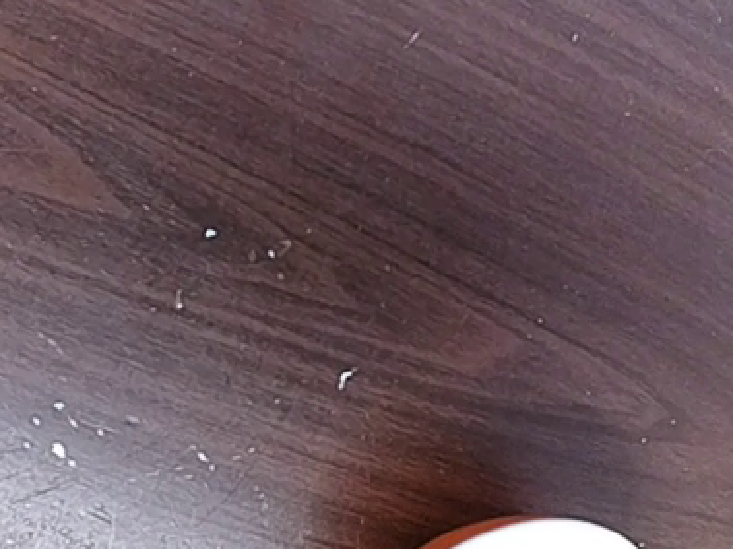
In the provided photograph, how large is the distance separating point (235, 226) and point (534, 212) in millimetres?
109

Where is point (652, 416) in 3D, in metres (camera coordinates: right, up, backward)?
(0.119, -0.059, -0.253)

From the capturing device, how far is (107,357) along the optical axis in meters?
0.206

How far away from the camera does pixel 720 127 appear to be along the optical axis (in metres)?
0.263

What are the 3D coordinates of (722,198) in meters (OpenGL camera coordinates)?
(0.158, 0.033, -0.263)

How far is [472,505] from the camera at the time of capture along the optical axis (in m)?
0.234

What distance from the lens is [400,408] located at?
228 mm

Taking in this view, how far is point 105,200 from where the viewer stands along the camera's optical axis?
0.676 feet

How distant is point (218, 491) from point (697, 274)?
21.1cm

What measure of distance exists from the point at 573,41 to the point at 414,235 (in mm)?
106

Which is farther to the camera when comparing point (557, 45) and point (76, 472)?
point (557, 45)

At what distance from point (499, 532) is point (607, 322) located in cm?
10.7

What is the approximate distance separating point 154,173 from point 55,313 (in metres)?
0.057

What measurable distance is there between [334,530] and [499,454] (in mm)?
67

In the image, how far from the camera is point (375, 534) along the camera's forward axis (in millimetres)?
225

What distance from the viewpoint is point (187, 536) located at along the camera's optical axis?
210 millimetres

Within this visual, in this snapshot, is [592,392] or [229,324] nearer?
[229,324]

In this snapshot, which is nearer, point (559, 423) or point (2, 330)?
point (2, 330)

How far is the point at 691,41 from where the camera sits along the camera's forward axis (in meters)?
0.261

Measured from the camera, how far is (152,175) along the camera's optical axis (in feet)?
0.688

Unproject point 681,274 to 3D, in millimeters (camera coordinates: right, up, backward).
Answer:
(133, 0, -257)
